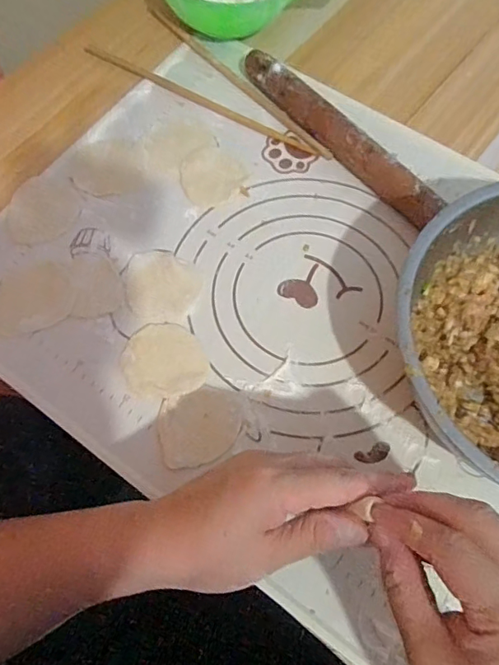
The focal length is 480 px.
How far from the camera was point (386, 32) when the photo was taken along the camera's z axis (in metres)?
0.530

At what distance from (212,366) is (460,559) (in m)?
0.223

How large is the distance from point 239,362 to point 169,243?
123mm

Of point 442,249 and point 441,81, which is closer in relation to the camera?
point 442,249

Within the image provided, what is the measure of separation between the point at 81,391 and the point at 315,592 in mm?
220

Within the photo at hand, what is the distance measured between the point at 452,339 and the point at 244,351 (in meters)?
0.158

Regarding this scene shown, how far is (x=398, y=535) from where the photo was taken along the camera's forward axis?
22.1 centimetres

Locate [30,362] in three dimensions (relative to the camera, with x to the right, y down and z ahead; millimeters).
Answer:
(-172, 24, 373)

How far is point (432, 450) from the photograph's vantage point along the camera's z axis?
1.160 ft

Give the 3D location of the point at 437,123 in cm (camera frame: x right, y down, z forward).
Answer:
(17.8, -19.8, 48.1)

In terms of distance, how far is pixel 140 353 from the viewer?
377mm

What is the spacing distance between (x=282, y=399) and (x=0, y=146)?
1.183 ft

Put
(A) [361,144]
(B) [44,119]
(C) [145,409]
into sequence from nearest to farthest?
1. (C) [145,409]
2. (A) [361,144]
3. (B) [44,119]

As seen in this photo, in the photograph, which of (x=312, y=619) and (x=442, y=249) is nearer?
(x=312, y=619)

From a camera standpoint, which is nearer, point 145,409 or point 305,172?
point 145,409

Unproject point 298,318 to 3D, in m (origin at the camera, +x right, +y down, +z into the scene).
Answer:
(0.039, -0.011, 0.394)

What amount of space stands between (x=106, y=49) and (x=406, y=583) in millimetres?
540

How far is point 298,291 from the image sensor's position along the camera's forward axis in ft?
1.325

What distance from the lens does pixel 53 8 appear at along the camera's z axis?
747 millimetres

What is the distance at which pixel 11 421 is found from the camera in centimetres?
39.3

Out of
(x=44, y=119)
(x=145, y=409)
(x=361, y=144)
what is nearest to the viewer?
(x=145, y=409)

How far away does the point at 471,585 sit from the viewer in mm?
190

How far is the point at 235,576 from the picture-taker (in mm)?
241
